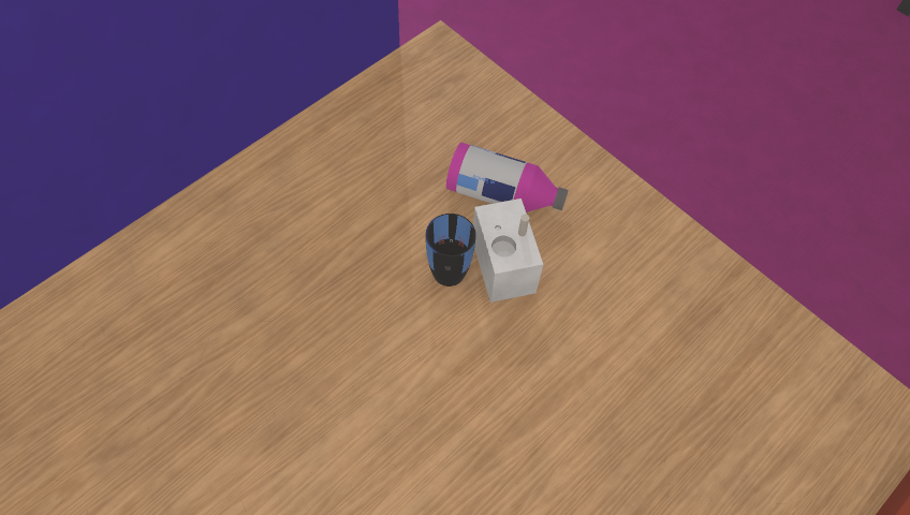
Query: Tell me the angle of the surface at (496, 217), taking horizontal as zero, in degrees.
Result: approx. 0 deg
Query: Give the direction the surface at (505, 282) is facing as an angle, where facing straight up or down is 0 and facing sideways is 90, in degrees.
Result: approx. 90 deg
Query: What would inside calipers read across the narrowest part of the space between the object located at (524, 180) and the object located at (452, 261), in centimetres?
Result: approx. 8 cm
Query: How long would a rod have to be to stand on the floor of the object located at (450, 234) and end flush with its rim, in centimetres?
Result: approx. 9 cm
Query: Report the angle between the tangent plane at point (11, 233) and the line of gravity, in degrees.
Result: approx. 0 deg
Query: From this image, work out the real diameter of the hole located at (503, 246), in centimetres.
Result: approx. 3 cm
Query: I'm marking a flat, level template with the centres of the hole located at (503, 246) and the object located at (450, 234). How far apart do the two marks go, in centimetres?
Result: approx. 7 cm
